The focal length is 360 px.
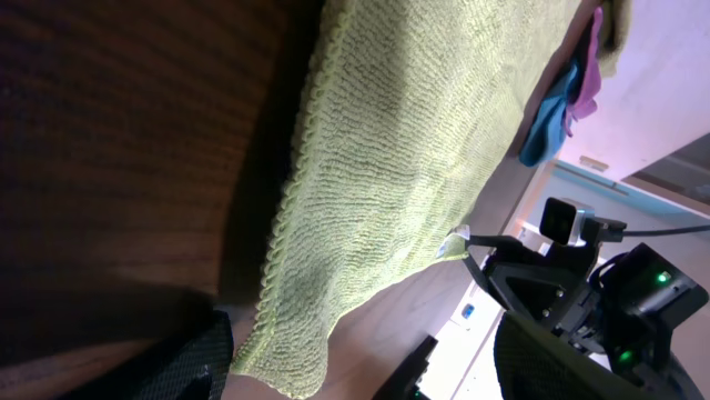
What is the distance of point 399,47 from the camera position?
9.7 cm

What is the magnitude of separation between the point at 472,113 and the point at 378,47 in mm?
109

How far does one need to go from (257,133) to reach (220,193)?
0.015 metres

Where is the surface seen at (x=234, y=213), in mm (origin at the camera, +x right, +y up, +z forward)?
(-28, -3, 83)

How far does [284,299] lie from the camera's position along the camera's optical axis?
0.094 m

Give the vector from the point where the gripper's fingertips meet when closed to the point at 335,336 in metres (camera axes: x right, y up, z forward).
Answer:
(-0.011, -0.038, 0.096)

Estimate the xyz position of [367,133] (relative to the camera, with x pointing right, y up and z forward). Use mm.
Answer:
(3, 19, 105)

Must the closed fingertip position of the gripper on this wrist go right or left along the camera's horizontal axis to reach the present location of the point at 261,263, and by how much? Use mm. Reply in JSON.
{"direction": "left", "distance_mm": 26}

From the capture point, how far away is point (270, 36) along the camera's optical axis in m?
0.068

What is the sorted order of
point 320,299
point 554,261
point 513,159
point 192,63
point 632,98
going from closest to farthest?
1. point 192,63
2. point 320,299
3. point 554,261
4. point 513,159
5. point 632,98

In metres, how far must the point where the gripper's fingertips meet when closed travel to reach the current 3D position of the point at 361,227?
0.044

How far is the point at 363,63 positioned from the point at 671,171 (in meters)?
2.327

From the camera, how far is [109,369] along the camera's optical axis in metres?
0.074

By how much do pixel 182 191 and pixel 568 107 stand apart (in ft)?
1.757

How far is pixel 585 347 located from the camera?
1.216 ft

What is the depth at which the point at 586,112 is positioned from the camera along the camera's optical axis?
1.719ft

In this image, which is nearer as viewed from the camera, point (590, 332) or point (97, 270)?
point (97, 270)

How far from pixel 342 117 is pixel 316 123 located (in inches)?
0.48

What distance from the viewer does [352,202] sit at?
0.381 feet

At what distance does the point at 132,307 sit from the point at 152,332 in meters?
0.011

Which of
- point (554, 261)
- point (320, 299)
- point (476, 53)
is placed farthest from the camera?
point (554, 261)

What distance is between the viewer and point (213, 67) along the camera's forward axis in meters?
0.061

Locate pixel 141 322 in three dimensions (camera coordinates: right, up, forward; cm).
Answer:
(-4.5, -2.6, 7.5)

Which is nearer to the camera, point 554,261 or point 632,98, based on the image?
point 554,261

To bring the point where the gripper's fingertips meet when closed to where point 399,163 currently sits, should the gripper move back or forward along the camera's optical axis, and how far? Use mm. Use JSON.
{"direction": "forward", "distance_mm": 38}

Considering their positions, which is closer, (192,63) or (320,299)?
(192,63)

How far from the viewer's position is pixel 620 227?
0.343 meters
